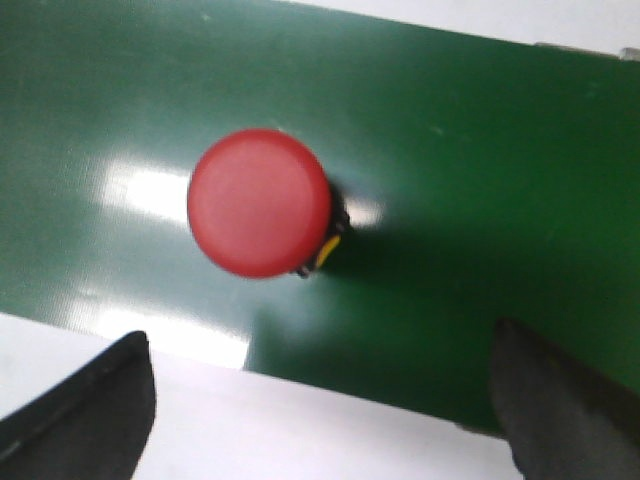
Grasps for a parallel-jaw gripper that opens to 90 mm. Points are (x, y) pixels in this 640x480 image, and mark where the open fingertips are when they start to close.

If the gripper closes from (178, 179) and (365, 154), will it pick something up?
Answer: Yes

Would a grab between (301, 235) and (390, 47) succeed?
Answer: No

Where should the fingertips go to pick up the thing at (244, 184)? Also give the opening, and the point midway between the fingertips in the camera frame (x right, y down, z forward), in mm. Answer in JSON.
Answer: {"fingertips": [[237, 305], [317, 116]], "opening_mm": 57, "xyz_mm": [-11, -5, 136]}

